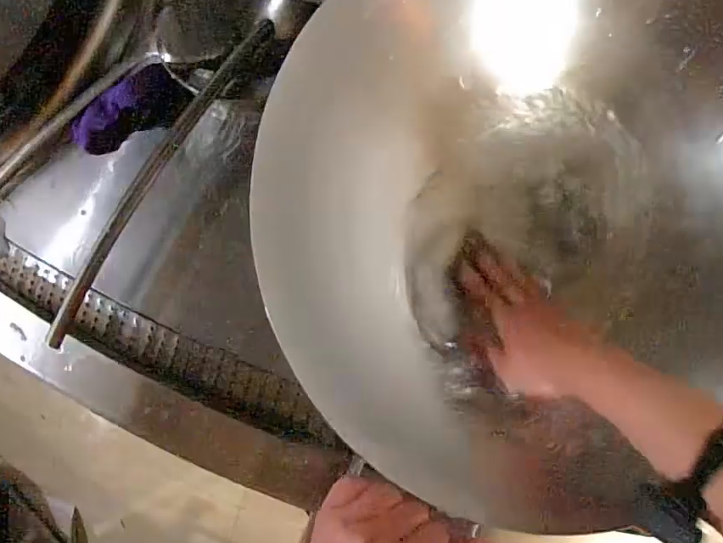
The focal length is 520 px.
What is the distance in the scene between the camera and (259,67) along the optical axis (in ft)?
1.897

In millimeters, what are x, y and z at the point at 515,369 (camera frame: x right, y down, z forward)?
(136, 89, 448)

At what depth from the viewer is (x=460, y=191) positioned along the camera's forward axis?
0.543 meters

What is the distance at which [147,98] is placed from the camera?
59.5 centimetres

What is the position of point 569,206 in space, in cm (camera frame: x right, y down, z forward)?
(23.0, -7.3, 54.3)

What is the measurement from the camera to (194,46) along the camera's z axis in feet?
1.926

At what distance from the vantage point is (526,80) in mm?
542

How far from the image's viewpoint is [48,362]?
1.882ft

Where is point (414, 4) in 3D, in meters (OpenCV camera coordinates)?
(0.039, -0.253, 0.448)

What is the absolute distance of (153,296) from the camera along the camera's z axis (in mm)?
616

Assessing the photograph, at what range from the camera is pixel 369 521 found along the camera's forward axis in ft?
1.066

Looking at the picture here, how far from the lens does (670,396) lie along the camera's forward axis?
0.405 metres
